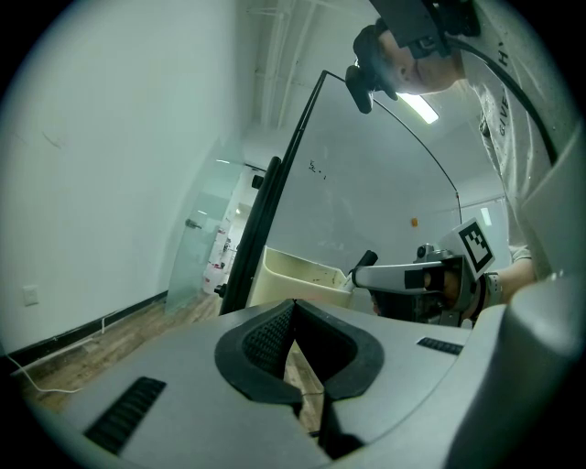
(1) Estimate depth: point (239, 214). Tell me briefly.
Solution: Maybe 2.74 m.
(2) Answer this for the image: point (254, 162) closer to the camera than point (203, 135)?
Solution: no
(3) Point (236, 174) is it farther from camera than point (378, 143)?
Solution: yes
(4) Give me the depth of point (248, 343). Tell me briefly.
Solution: Somewhere near 0.06 m.
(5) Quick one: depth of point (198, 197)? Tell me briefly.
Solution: The depth is 1.53 m.
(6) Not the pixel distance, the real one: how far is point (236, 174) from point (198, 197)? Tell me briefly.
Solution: Close to 1.05 m.
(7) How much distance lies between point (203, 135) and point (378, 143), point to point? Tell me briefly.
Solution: Best guess: 1.81 m.
